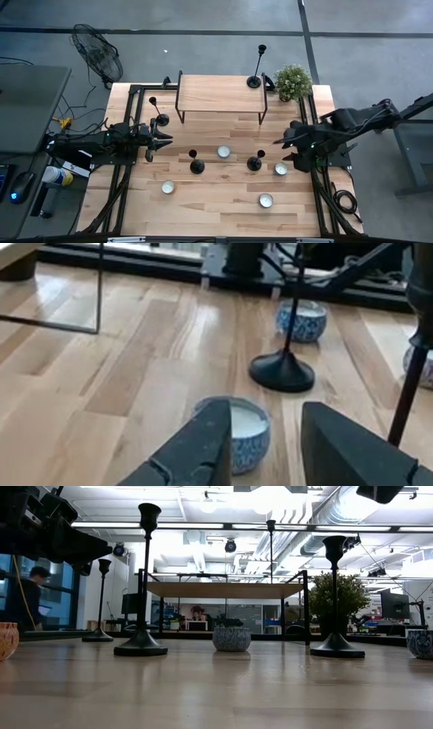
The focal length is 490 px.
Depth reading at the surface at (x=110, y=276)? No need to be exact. 29 inches
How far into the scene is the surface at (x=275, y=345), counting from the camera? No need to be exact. 23 inches
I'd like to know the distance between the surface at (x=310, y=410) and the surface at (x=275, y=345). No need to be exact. 19 inches
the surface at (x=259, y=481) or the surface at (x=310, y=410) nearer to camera The surface at (x=310, y=410)
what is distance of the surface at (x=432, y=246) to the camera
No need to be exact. 7 inches
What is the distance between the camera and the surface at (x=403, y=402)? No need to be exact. 9 inches
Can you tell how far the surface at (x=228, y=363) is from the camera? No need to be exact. 21 inches
